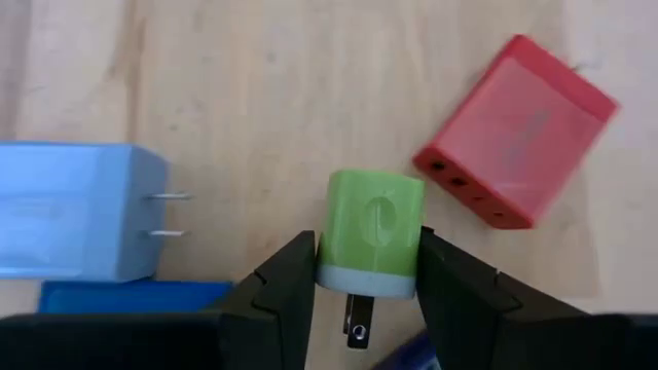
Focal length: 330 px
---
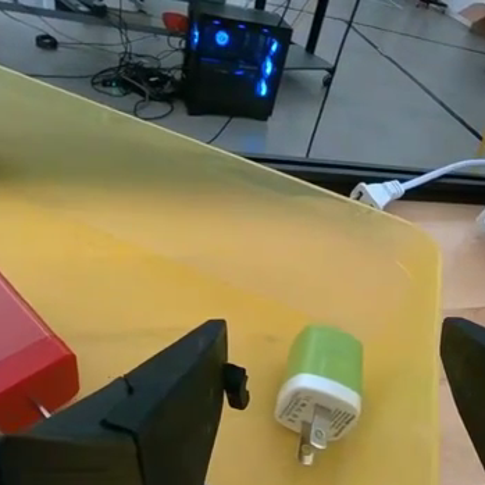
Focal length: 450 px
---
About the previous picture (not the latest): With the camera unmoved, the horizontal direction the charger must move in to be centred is right.
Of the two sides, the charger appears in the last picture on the right.
